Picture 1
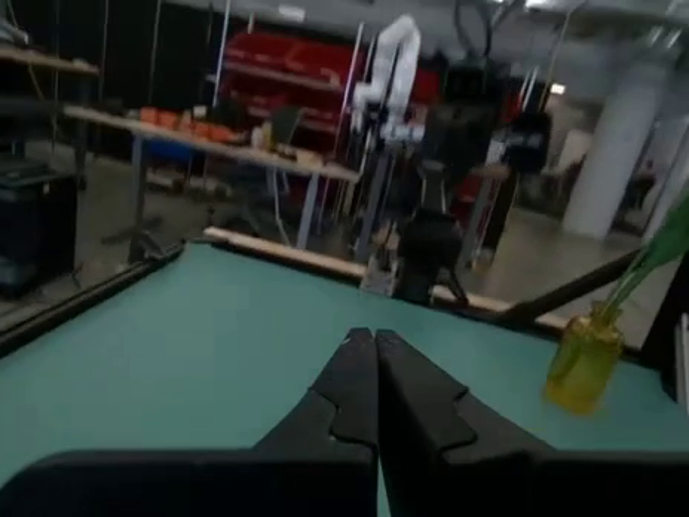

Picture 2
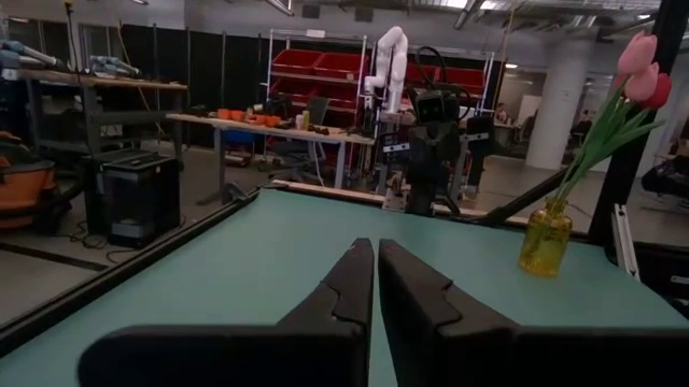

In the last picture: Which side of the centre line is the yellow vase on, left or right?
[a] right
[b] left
a
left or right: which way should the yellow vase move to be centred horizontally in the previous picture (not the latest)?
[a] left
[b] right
a
